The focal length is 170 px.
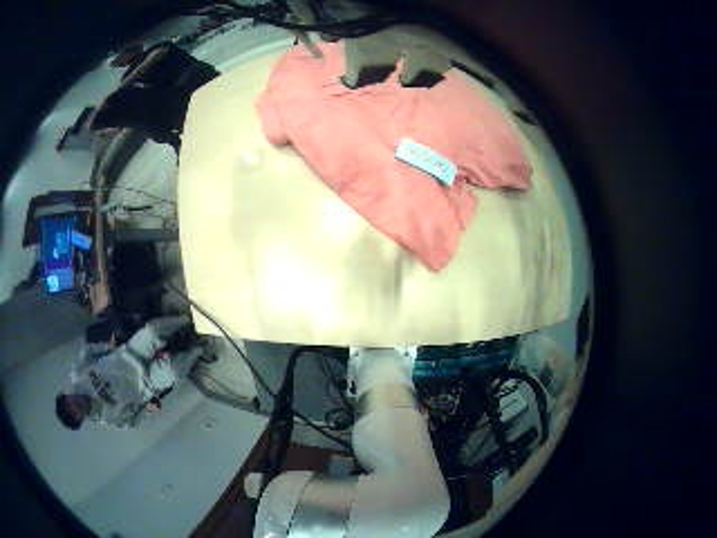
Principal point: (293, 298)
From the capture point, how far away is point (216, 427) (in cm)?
121.4

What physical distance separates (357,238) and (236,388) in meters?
1.73

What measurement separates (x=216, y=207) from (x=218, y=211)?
0.040 ft

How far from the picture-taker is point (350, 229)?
0.763 feet

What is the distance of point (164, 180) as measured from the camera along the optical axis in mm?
1319

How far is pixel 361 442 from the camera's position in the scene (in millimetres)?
132

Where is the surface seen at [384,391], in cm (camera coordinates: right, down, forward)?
(11.7, 11.9, 18.1)

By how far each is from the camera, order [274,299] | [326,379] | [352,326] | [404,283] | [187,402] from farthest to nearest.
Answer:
[187,402] → [326,379] → [274,299] → [352,326] → [404,283]

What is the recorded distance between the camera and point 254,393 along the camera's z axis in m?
1.42

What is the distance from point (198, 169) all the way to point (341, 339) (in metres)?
0.47

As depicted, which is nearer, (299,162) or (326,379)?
(299,162)

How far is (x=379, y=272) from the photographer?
0.768 ft

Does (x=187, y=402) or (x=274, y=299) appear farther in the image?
(x=187, y=402)

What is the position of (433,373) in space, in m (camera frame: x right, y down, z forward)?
(0.308, 0.165, 0.278)

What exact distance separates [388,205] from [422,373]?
341 mm

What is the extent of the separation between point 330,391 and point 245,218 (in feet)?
1.79

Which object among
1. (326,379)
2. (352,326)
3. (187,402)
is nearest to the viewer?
(352,326)

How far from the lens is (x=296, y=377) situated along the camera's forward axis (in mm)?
524

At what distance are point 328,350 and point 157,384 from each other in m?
1.32

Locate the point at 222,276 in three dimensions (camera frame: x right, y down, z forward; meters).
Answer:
(-0.144, -0.044, 0.327)

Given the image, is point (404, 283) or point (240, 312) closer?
point (404, 283)

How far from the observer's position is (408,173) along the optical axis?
6.96 inches

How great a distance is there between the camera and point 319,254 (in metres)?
0.26
